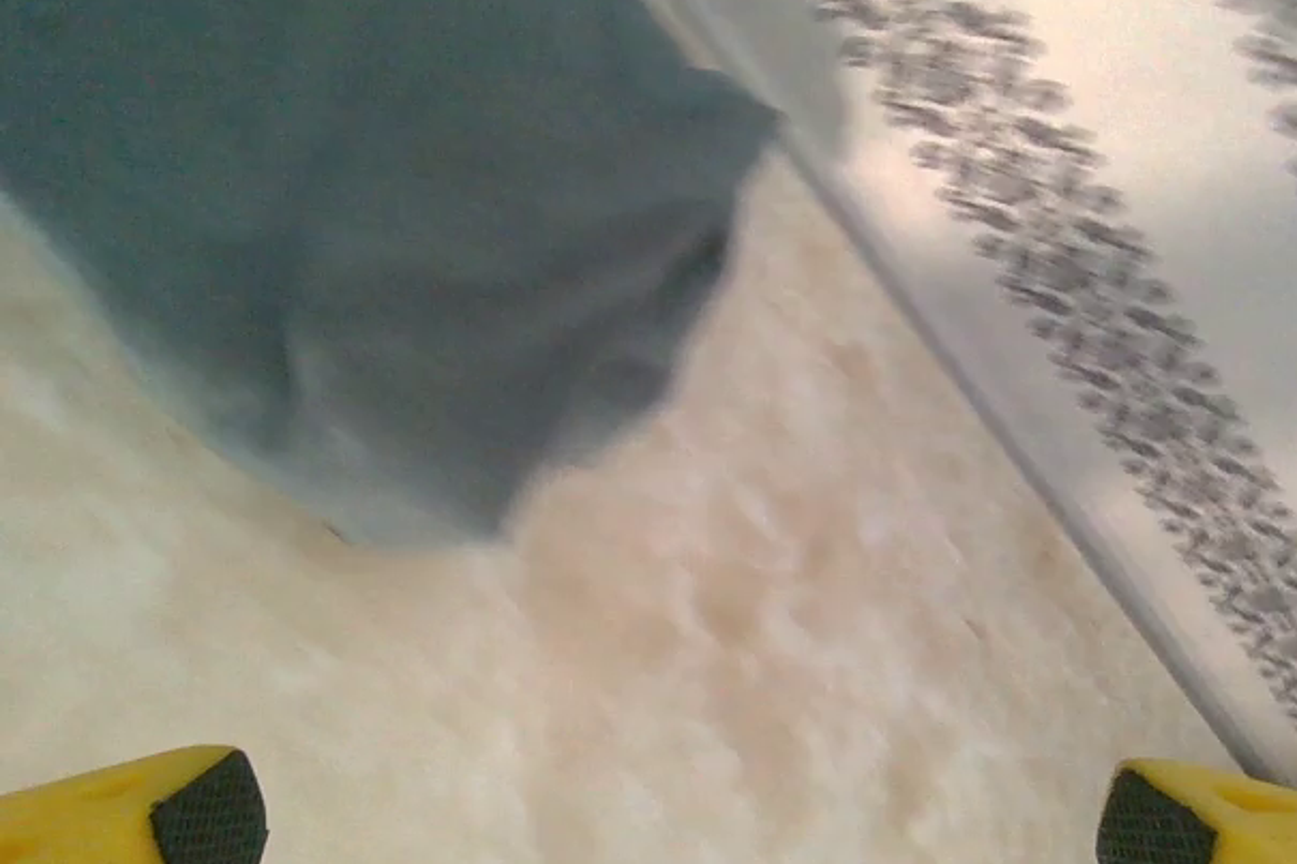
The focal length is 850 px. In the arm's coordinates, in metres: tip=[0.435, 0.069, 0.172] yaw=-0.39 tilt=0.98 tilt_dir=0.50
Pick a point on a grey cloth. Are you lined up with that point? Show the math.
Grey cloth: at (397, 224)
Going straight down, the gripper lands at: (236, 740)
Offset right in the image ≈ 0.011 m
Offset up in the image ≈ 0.130 m
Image right, in the arm's axes = (cos(yaw), sin(yaw)) = (cos(-0.39), sin(-0.39)) = (0.925, -0.380)
Image up, in the arm's axes = (-sin(yaw), cos(yaw)) = (0.380, 0.925)
Move = offset right × image right + offset up × image up = 0.011 × (0.925, -0.380) + 0.130 × (0.380, 0.925) = (0.060, 0.116) m
Target = tip + move = (0.435, 0.069) + (0.060, 0.116) = (0.495, 0.185) m
Length of the move = √(0.060² + 0.116²) = 0.131 m
Lined up (within 0.02 m)? 0.131 ≥ 0.02, so no
